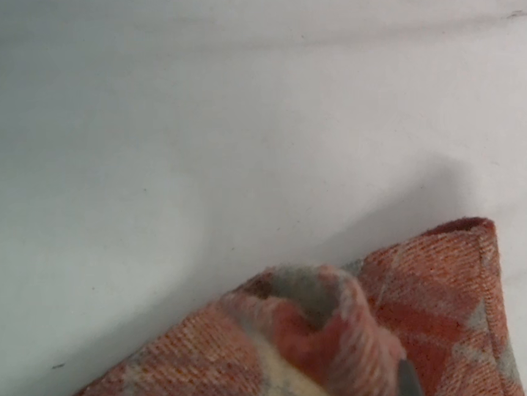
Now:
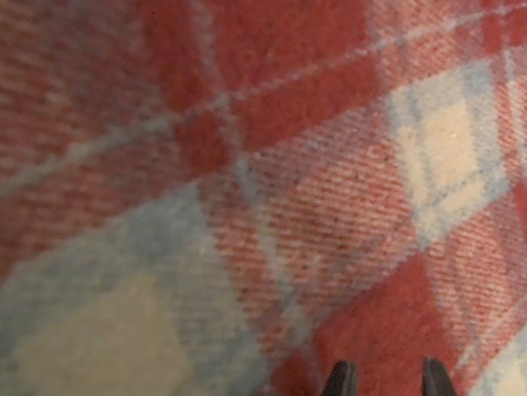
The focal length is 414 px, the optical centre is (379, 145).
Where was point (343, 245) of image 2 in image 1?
out of view
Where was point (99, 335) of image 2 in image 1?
out of view
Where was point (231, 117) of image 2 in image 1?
out of view
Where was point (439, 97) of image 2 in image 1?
out of view
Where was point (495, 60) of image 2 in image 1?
out of view
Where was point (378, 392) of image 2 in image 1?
out of view
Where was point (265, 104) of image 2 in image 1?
out of view
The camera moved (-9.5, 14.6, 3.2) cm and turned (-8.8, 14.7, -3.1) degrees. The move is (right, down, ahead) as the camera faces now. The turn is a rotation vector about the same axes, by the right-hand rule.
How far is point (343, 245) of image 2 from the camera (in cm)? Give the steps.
Match in image 1: out of view, so can't triangulate
Depth by eye ≈ 10.5 cm
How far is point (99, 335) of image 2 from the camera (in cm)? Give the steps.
Match in image 1: out of view, so can't triangulate
Depth by eye ≈ 7.6 cm
